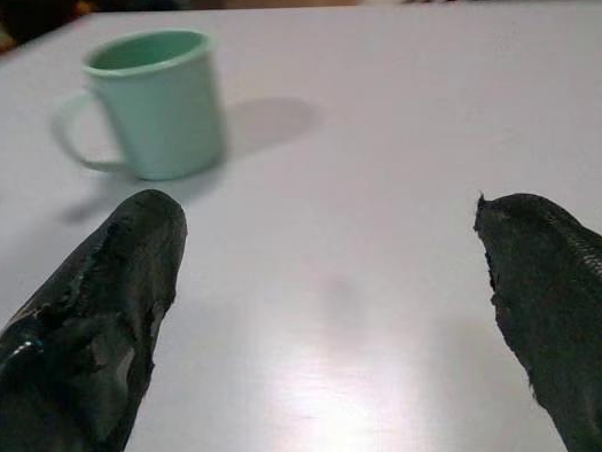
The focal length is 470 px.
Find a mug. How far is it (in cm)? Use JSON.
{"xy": [154, 79], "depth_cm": 27.2}
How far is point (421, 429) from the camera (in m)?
0.17
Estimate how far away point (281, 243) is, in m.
0.26
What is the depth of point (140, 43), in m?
0.32
